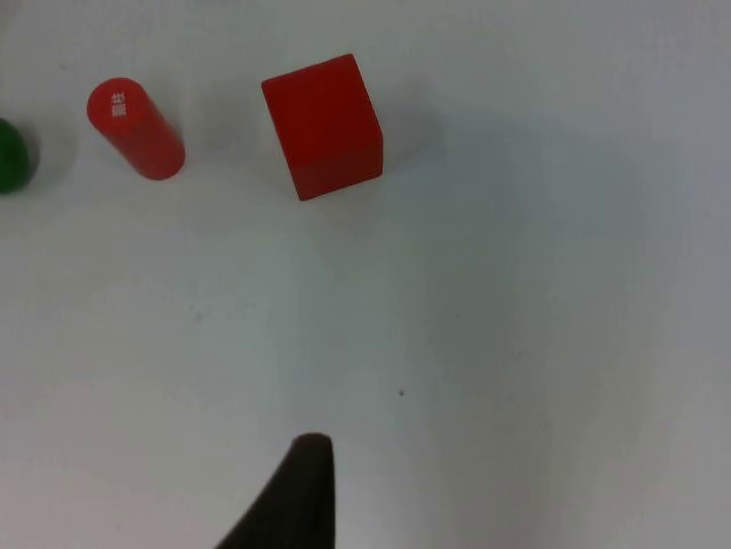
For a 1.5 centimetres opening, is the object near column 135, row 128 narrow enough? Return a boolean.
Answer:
false
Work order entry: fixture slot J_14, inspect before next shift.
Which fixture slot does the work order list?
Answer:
The work order lists fixture slot J_14.
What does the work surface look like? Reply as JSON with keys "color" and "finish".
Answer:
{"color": "light grey", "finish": "smooth, plain"}
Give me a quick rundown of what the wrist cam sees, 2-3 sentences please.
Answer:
A red block and a red cylinder sit near the top of a plain, pale surface, with part of a rounded green object cut off at the left edge. A dark shape, probably part of the gripper, pokes in from the bottom. The rest of the surface is mostly empty.
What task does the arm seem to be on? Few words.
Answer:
Probably picking up simple shapes
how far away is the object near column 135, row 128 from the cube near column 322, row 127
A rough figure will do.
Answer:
9 centimetres
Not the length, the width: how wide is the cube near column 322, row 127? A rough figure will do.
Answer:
5 centimetres
